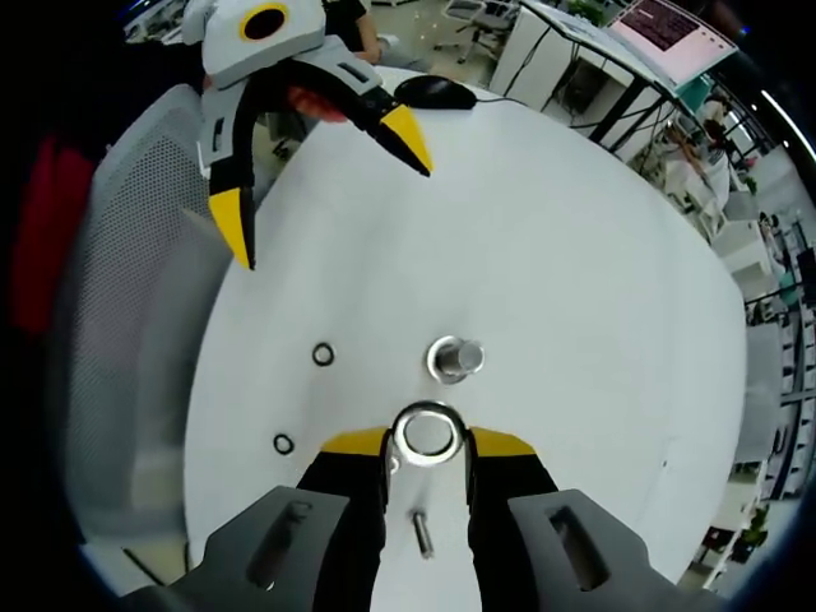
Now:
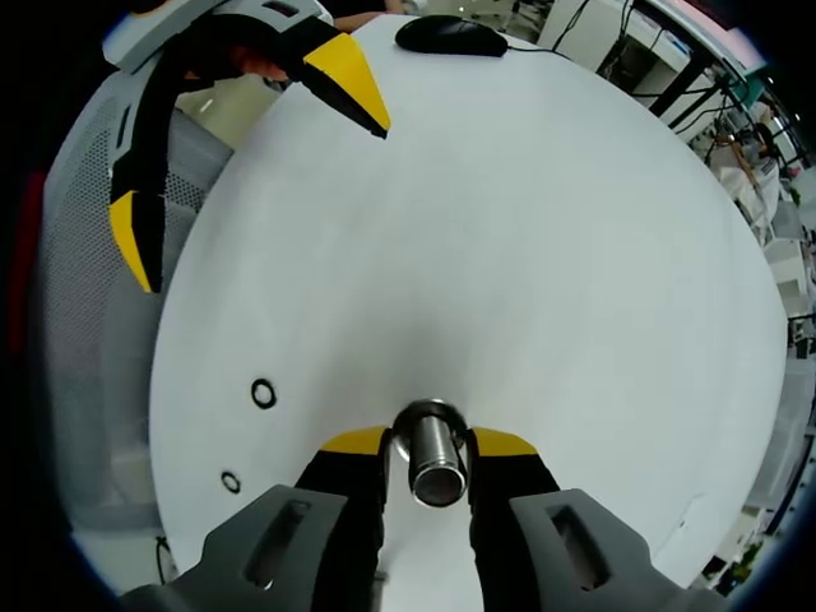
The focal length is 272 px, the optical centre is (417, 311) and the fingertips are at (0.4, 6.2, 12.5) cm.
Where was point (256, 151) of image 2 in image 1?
[300, 175]
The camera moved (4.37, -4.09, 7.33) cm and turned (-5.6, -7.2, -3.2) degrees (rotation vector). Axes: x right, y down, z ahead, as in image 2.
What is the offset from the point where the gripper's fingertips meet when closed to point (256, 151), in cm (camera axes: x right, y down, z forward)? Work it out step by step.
In image 1: (300, 175)
Lens distortion: too large to triangulate
Depth by eye ≈ 15.5 cm
Right of the camera ≈ -12.4 cm
Down from the camera ≈ -12.4 cm
Offset = (right, down, depth) - fingertips = (-12.4, -12.4, 15.5) - (0.4, 6.2, 12.5) = (-12.8, -18.6, 3.0) cm
Would the fingertips close on that exact spot? no
